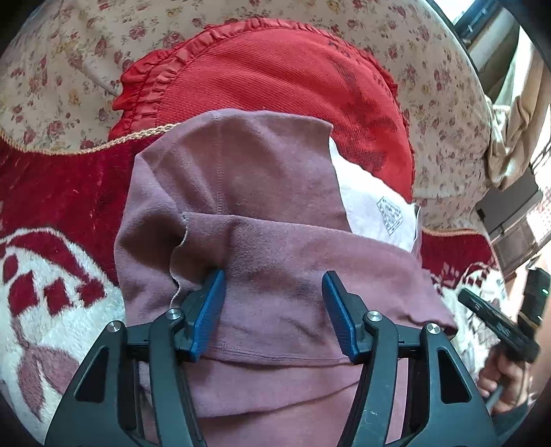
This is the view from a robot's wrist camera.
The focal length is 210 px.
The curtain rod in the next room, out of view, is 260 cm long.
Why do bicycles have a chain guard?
It keeps clothing and fingers from getting caught in the moving chain.

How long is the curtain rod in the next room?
260 cm

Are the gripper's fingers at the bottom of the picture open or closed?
The gripper is open, with its fingers spread apart.

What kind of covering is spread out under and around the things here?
A red and white patterned fabric

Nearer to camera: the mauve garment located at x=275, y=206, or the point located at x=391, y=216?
the mauve garment

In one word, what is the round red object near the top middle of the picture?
Cushion

